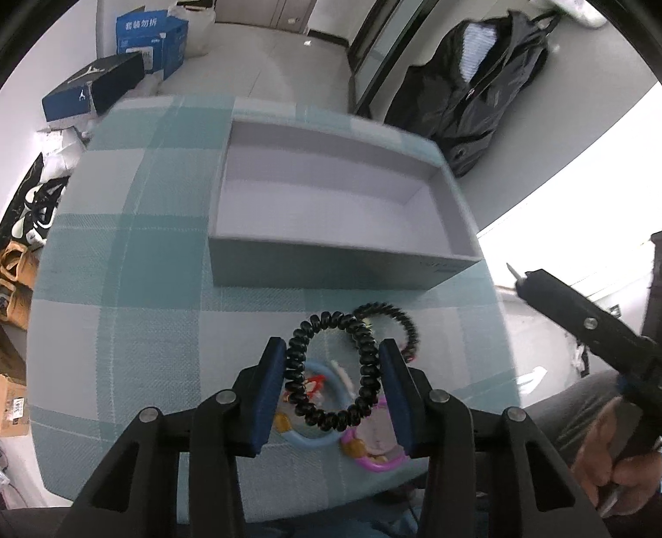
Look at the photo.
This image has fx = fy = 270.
What distance separates point [166, 222] from the camera, in inches? Reply in plain English.
Point [166, 222] sits about 6.7 inches away.
If you stretched a string from point [149, 387] straight to point [547, 189], how long would it be, in inches? Reply in plain English.
About 22.8 inches.
Estimate depth: point [547, 189]. (in inches) Reply in plain English.
Close to 13.5 inches.
Point [149, 387] is less than 12 inches from camera, true? (Y/N)
Y
Which is the more distant of point [361, 408] and point [417, 178]? Reply in plain English.
Point [417, 178] sits farther back.
Camera-to-point [401, 144] range, in inches? Reply in plain English.
The camera is 12.6 inches from point [401, 144].
distance from point [290, 225] to point [166, 222], in inches? Reply in plain English.
About 3.8 inches.
